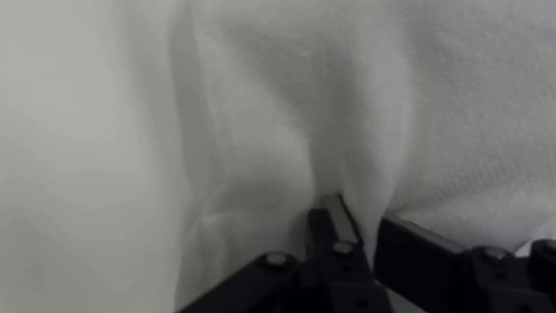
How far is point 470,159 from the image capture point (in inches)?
5.77

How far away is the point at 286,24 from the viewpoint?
14.8 centimetres

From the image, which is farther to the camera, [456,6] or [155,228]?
[155,228]

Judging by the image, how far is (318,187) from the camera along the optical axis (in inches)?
6.24

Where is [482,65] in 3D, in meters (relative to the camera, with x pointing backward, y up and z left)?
(-0.144, 0.028, -0.063)

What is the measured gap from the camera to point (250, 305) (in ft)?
0.332

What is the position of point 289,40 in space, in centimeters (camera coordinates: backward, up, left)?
(-14.9, 3.7, -0.4)

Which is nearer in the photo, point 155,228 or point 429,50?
point 429,50

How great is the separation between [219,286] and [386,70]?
0.084 metres

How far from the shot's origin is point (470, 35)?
0.470ft

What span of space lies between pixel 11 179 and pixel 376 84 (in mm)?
147

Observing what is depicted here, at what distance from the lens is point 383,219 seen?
149 millimetres

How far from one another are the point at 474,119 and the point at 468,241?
0.039 m

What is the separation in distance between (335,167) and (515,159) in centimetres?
5.6

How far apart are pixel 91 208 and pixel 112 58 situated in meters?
0.060

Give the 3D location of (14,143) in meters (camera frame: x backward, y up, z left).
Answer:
(-0.182, 0.005, 0.105)

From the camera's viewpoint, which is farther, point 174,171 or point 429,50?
point 174,171

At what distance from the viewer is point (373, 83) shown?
0.145m

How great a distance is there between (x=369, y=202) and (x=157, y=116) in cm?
8.5

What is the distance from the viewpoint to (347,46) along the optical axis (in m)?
0.145

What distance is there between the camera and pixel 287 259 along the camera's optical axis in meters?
0.118
